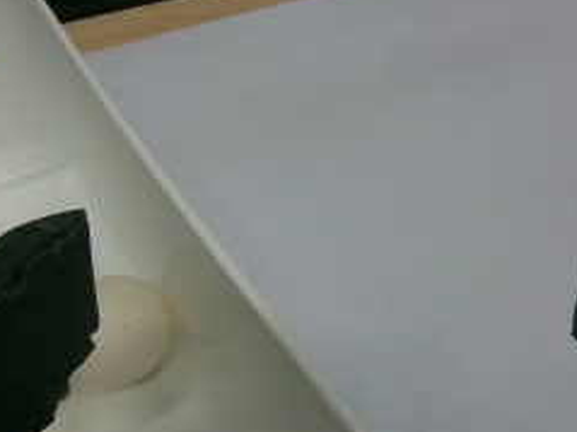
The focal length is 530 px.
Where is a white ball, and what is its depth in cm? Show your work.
Location: (129, 329)
Opposite edges: (116, 386), (142, 284)
Span in the image = √((142 − 116)² + (386 − 284)²) = 105 px
Physical span ≈ 3.8 cm
Distance = focal length × physical span / span in the image = 530 × 3.8 / 105 = 19.2 cm
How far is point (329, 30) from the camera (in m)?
0.418
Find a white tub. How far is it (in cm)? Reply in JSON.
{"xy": [175, 242], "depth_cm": 15.7}
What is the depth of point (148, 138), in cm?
31.3
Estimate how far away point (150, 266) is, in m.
0.206
